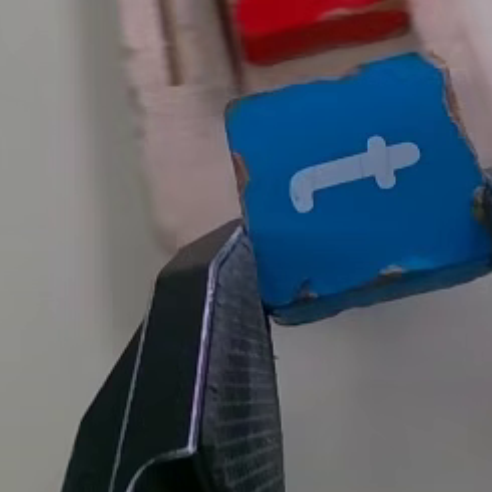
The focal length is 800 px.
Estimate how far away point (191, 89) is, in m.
0.135
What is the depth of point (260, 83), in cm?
14.0
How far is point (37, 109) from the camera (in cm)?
13.7
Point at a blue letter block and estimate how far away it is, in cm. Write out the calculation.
Position in the image: (356, 169)
Endpoints: (245, 216), (475, 157)
Size in pixels = √((475 - 245)² + (216 - 157)²) = 237 px
True size ≈ 3.0 cm
Distance = focal length · true size / size in pixels = 800 · 3.0 / 237 = 10.1 cm
